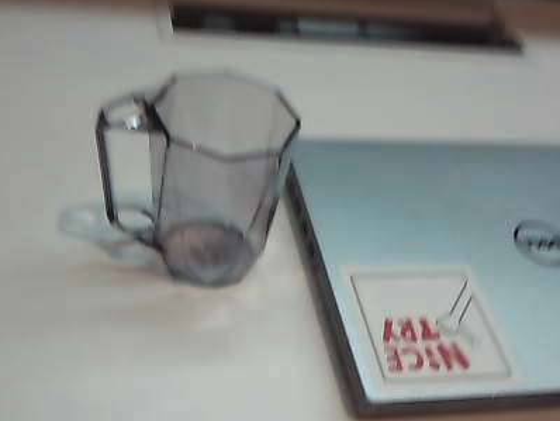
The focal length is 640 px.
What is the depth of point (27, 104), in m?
0.49
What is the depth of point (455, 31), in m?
0.69
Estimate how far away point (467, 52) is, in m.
0.66
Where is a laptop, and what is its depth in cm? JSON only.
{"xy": [488, 273], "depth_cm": 41.2}
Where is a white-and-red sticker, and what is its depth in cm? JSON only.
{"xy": [425, 316], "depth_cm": 37.9}
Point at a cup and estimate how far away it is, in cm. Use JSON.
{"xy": [223, 128], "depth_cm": 37.7}
